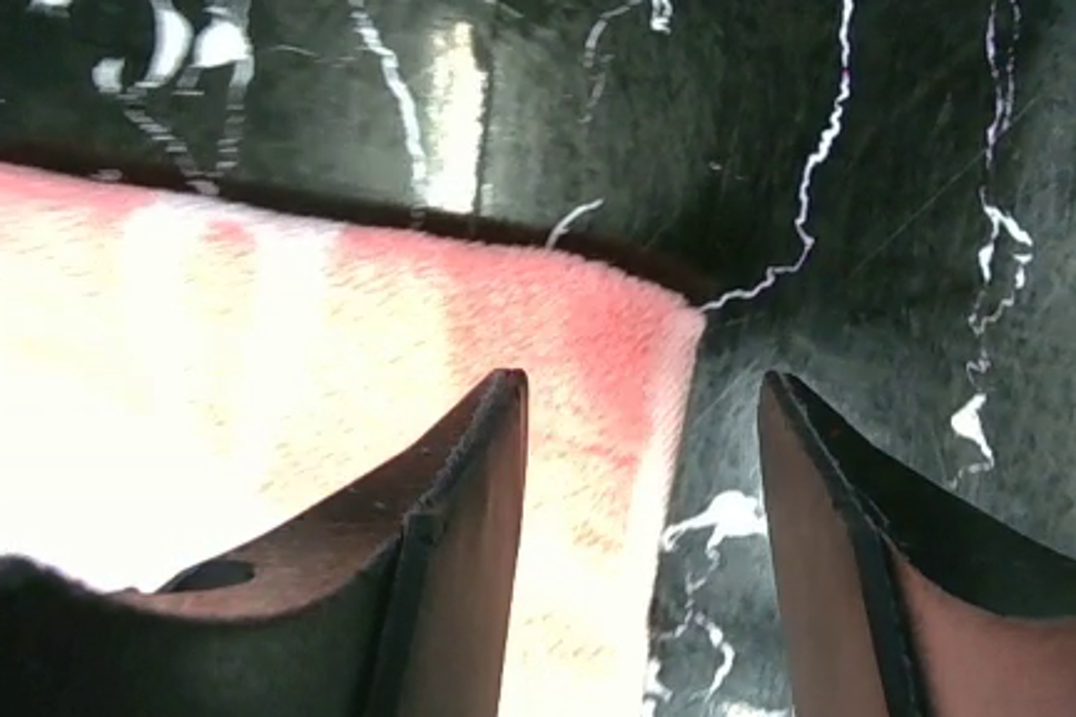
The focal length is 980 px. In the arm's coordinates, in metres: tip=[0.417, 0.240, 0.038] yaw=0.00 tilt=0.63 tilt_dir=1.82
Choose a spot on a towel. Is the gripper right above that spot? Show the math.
Towel: pixel (108, 379)
Going straight down, the gripper lands at: (667, 341)
Offset right in the image ≈ -0.108 m
Offset up in the image ≈ -0.010 m
Image right, in the arm's axes = (cos(yaw), sin(yaw)) = (cos(0.00), sin(0.00)) = (1.000, 0.000)
Image up, in the arm's axes = (-sin(yaw), cos(yaw)) = (0.000, 1.000)
Move = offset right × image right + offset up × image up = -0.108 × (1.000, 0.000) + (-0.010) × (0.000, 1.000) = (-0.108, -0.010) m
Target = tip + move = (0.417, 0.240) + (-0.108, -0.010) = (0.309, 0.230) m
Length of the move = √((-0.108)² + (-0.010)²) = 0.108 m
Lined up (within 0.02 m)? 0.108 ≥ 0.02, so no
